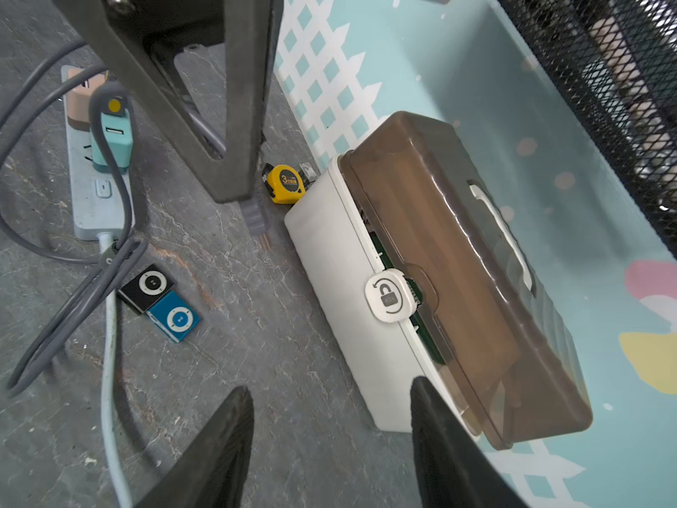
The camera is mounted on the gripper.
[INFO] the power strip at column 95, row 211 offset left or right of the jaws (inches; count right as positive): -8
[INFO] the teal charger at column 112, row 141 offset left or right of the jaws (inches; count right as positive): -7
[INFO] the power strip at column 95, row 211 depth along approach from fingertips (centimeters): 17
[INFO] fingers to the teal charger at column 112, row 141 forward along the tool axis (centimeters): 19
